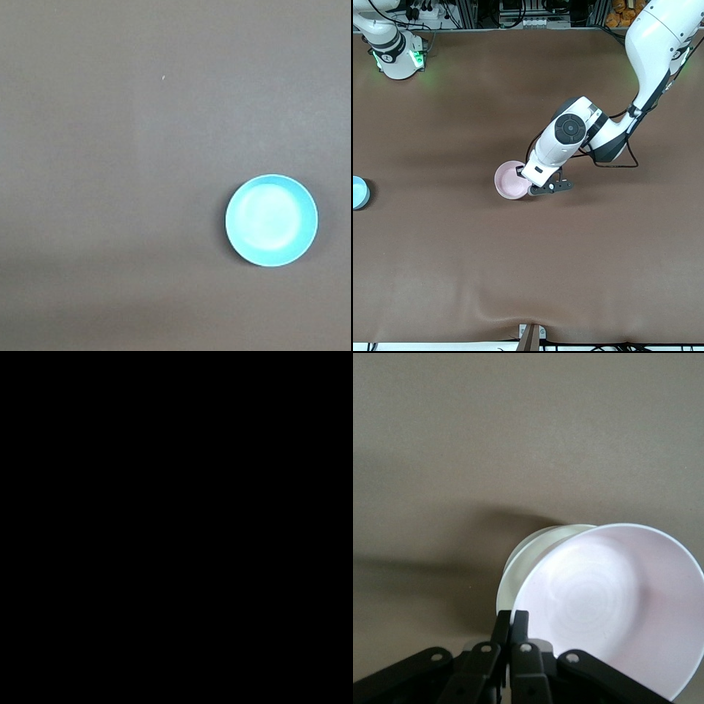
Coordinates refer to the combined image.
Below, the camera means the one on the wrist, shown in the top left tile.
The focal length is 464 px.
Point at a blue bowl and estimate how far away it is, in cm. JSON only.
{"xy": [271, 220], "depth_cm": 63.9}
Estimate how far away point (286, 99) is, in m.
0.619
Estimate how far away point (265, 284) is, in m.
0.650
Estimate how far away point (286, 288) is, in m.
0.651
